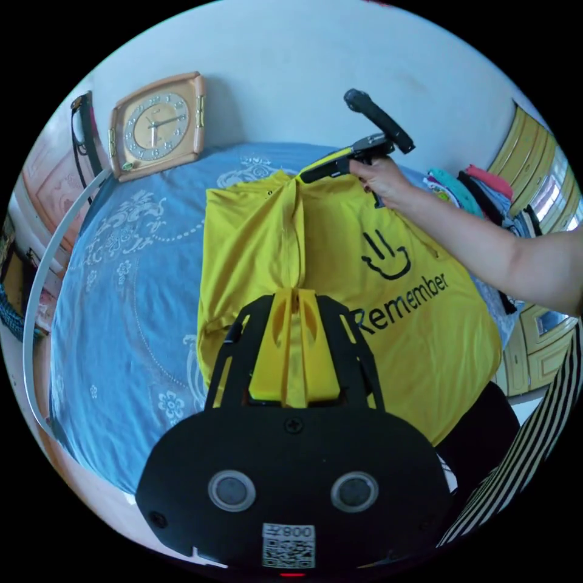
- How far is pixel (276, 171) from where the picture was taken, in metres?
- The depth is 0.467 metres.
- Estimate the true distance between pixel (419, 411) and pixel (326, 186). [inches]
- Straight line: 23.4 inches.
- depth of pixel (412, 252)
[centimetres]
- 38.2 centimetres, roughly.
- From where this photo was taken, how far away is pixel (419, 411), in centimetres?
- Close to 21.5 centimetres.
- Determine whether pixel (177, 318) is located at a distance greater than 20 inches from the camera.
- No
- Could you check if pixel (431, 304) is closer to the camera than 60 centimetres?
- Yes
